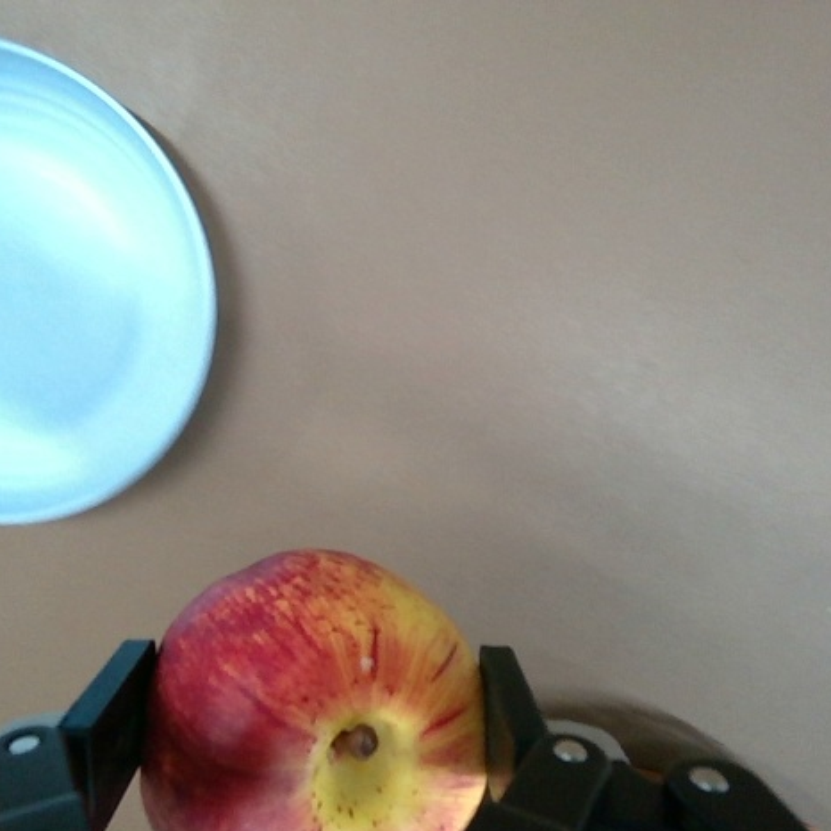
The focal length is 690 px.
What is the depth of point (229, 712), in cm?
11.9
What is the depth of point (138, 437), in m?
0.307
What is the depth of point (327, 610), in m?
0.129
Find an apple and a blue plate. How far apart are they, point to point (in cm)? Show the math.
Apple: pixel (316, 721), depth ≈ 11.9 cm
Blue plate: pixel (0, 293), depth ≈ 30.2 cm
Offset in the image plane ≈ 18.8 cm
Depth offset = 30.2 − 11.9 = 18.3 cm
Distance = √(offset in the image plane² + depth offset²) = √(18.8² + 18.3²) = 26.2 cm
